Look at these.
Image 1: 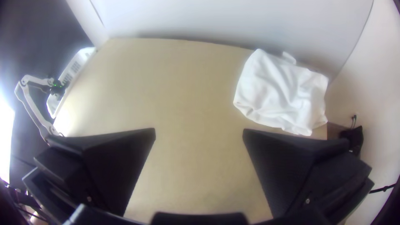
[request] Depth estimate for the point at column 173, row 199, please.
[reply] In camera coordinates, the point at column 173, row 199 has a depth of 29.3 centimetres.
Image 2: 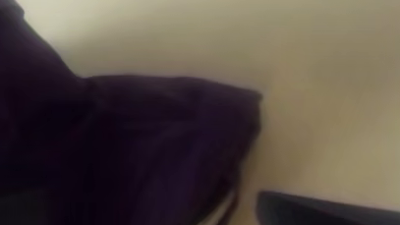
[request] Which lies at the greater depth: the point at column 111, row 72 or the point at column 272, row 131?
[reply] Measured from the camera, the farther of the point at column 111, row 72 and the point at column 272, row 131 is the point at column 111, row 72.
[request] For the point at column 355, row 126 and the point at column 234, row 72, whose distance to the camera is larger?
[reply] Comparing how far the point at column 355, row 126 and the point at column 234, row 72 are from the camera, the farther is the point at column 234, row 72.
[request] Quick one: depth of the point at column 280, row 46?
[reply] Seen from the camera, the point at column 280, row 46 lies at a depth of 25.1 centimetres.
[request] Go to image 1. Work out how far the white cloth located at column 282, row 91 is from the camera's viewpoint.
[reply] In camera coordinates, the white cloth located at column 282, row 91 has a depth of 35.2 centimetres.
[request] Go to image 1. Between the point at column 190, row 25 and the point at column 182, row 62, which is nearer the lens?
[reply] For the point at column 182, row 62 versus the point at column 190, row 25, closer to the camera is the point at column 182, row 62.
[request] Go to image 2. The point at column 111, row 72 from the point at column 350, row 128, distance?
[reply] distance from the point at column 111, row 72 to the point at column 350, row 128 is roughly 18.6 centimetres
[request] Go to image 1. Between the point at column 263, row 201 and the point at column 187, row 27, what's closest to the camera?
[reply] Of the point at column 263, row 201 and the point at column 187, row 27, the one in front from the camera's view is the point at column 263, row 201.
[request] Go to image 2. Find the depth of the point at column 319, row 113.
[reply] The distance between the lens and the point at column 319, row 113 is 22.0 centimetres.
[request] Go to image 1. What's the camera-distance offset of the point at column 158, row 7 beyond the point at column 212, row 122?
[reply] The point at column 158, row 7 is farther from the camera than the point at column 212, row 122 by 30.9 centimetres.
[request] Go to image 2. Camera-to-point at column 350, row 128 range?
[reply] The point at column 350, row 128 lies at roughly 21.2 centimetres from the camera.
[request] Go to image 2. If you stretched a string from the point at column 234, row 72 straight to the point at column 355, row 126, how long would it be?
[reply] The direct distance between the point at column 234, row 72 and the point at column 355, row 126 works out to 9.5 centimetres.
